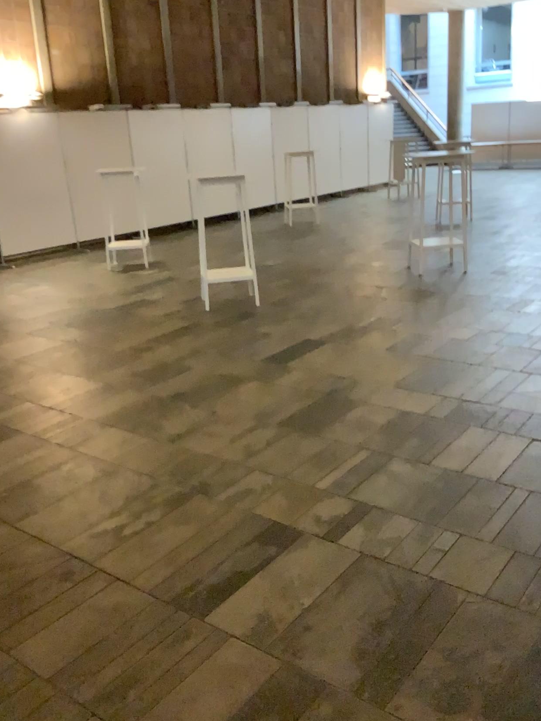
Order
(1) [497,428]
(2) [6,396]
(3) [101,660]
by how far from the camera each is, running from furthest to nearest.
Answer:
1. (2) [6,396]
2. (1) [497,428]
3. (3) [101,660]

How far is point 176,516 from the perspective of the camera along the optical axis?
2.88 m

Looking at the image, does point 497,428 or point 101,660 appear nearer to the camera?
point 101,660

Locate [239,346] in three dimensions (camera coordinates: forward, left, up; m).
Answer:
(4.92, 0.22, 0.10)

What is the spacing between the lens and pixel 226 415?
382cm

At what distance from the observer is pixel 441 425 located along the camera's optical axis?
355 cm

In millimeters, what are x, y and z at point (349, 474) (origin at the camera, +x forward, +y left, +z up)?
(3135, -353, -504)

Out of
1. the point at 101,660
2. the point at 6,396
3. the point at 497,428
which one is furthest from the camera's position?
the point at 6,396

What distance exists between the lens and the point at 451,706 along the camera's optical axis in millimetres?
1900

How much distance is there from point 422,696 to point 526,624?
449mm

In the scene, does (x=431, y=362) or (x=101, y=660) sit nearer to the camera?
(x=101, y=660)

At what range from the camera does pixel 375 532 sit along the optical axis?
2684 millimetres

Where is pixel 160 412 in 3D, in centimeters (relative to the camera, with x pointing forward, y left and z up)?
(392, 62, -29)

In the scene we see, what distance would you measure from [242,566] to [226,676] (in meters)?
0.53

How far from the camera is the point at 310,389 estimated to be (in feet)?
13.5

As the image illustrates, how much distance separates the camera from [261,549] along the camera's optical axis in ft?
8.64

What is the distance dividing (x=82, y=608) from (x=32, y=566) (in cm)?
36

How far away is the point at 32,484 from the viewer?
3.21 m

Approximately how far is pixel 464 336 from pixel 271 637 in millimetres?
3097

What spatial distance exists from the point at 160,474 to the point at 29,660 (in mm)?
1178

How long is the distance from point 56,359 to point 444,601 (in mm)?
3426

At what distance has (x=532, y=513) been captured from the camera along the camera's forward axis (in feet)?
8.97

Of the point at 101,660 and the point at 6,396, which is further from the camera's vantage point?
the point at 6,396
